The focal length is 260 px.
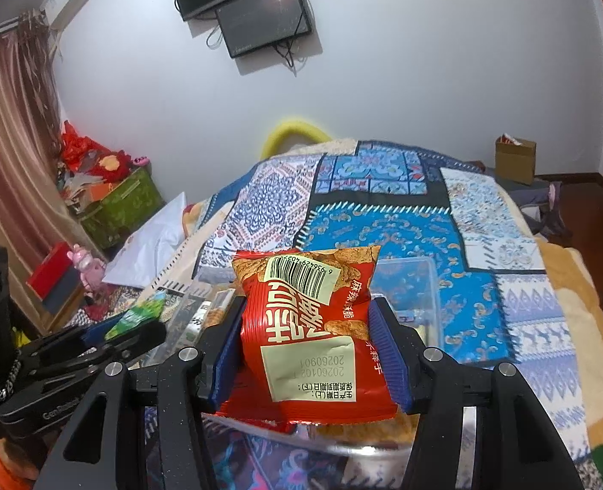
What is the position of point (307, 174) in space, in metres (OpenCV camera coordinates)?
(0.011, -0.129, 0.472)

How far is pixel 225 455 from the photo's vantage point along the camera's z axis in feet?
0.593

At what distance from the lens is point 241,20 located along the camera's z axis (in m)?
0.817

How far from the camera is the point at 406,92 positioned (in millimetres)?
1003

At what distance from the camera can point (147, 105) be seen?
1.203 m

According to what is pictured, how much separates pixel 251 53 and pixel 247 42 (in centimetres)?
10.0

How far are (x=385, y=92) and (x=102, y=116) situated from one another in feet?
5.813

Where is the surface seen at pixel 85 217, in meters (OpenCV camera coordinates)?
(-1.335, -0.158, 1.216)

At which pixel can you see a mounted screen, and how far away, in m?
[264,21], 0.817 m

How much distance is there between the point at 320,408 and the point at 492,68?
1.453m

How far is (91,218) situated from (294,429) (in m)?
1.645

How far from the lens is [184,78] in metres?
1.090

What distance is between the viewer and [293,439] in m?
0.131

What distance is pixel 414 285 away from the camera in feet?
0.799

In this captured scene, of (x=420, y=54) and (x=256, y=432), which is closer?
(x=256, y=432)

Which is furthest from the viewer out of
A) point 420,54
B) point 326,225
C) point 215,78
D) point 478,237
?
point 215,78

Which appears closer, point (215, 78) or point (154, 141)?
point (215, 78)

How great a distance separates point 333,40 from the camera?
35.58 inches

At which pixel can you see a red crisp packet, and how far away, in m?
[311, 332], 0.094 m
